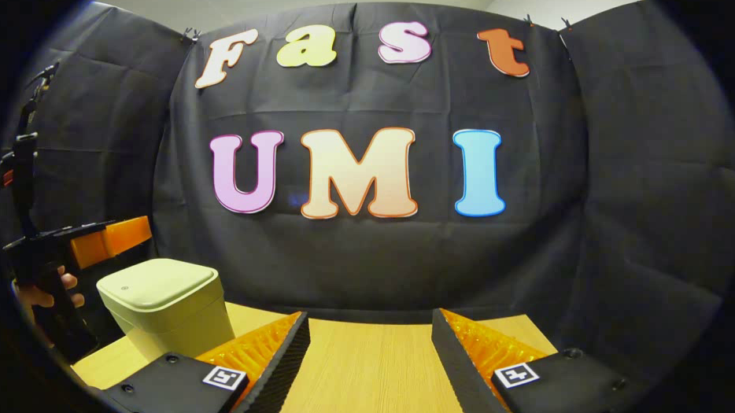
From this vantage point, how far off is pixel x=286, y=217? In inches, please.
It's roughly 30.3 in from the lens.
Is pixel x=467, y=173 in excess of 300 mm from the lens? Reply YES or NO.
YES.
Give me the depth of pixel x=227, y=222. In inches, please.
Roughly 30.8 in from the viewpoint.
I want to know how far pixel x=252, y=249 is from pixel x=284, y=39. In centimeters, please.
I'd say 88.4 cm.
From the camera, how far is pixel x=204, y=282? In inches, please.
Approximately 12.6 in.
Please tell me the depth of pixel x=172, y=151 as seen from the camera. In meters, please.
0.833 m.
